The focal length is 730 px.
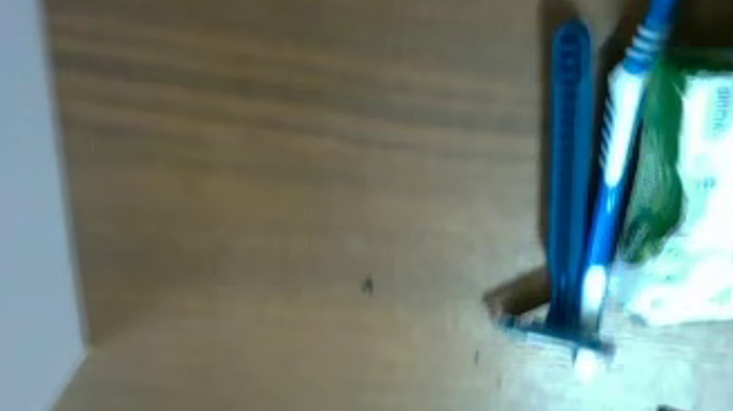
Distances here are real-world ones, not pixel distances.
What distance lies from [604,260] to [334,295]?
97 millimetres

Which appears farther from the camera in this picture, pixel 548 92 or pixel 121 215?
pixel 121 215

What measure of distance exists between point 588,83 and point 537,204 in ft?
0.15

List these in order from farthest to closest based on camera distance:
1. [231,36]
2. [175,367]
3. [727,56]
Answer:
[175,367] → [231,36] → [727,56]

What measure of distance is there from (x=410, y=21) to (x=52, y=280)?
5.79 inches

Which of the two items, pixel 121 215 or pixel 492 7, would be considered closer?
pixel 492 7

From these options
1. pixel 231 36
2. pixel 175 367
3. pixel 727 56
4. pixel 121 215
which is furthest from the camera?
pixel 175 367

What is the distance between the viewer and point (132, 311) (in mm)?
272

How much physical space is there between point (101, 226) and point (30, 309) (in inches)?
1.37

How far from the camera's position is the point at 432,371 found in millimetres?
279

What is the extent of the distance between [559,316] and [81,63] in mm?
180

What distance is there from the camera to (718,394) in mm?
279

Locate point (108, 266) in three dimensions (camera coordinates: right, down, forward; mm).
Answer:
(-90, 21, 264)

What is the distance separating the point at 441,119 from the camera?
23.4 centimetres

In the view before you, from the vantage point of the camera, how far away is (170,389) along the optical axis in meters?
0.29

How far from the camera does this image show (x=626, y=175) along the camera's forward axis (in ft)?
0.76

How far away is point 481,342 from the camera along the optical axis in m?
0.27

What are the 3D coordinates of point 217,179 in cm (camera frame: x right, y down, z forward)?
(-4.9, -0.9, 24.8)

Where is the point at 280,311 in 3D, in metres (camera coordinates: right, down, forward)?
(-0.031, 0.039, 0.270)

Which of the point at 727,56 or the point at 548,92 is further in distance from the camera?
the point at 548,92

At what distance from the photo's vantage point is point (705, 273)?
0.22m

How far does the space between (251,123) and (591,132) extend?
11.0cm

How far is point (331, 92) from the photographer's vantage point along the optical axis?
0.763 feet
